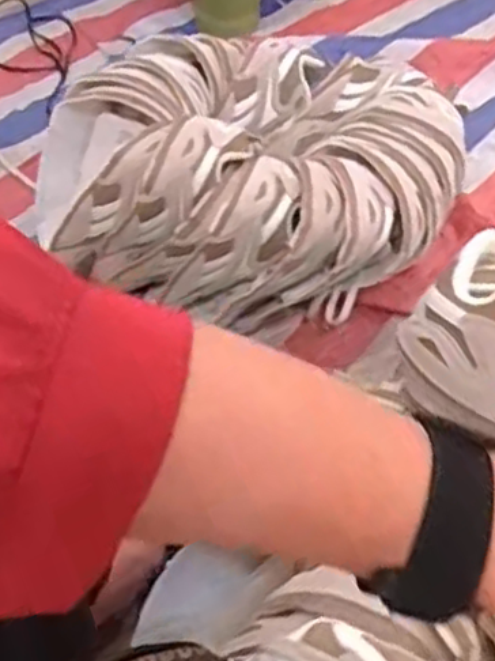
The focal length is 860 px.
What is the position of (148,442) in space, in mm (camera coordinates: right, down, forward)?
(-27, 31, 246)

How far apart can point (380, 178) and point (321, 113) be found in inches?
7.77

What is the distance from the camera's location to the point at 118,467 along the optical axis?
24.3 centimetres

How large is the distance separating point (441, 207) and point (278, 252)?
0.208 metres

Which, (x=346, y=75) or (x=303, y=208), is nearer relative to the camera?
(x=303, y=208)

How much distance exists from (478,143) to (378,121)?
0.890ft

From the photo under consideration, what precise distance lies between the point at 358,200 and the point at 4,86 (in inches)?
34.88

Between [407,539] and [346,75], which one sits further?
[346,75]

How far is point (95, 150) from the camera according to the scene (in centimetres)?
113.5

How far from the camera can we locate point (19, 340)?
0.236 meters

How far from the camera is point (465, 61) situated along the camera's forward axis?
1297 mm

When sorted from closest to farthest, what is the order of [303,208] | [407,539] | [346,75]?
[407,539] → [303,208] → [346,75]

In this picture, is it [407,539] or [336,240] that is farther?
[336,240]

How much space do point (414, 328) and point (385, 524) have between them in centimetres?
31.9

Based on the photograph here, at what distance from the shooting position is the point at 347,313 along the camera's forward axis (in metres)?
0.983

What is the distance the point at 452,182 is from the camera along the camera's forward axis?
3.254 feet

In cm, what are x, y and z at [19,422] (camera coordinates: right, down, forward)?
(-6.0, 2.4, 23.1)

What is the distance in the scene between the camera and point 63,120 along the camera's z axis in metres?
1.129

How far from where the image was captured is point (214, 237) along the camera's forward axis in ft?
2.976

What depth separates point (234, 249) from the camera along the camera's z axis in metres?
0.914

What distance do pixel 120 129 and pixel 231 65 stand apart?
171mm

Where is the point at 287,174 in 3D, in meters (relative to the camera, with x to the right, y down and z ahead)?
(0.044, -0.171, 0.928)

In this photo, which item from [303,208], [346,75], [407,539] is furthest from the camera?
[346,75]
